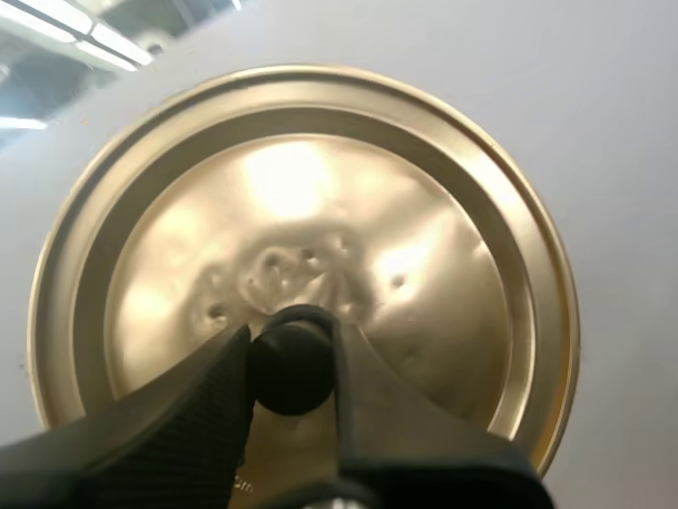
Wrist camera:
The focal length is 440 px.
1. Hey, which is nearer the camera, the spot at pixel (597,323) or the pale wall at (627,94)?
Going with the pale wall at (627,94).
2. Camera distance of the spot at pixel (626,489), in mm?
Approximately 533 mm.
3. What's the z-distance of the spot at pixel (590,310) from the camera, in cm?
44.8 cm, roughly.
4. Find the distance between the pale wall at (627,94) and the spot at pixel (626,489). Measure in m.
Just about 0.473 m.
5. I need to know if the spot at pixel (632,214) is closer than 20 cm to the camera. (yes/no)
no
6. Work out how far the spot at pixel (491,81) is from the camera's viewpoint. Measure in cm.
I'd estimate 37.0 cm.
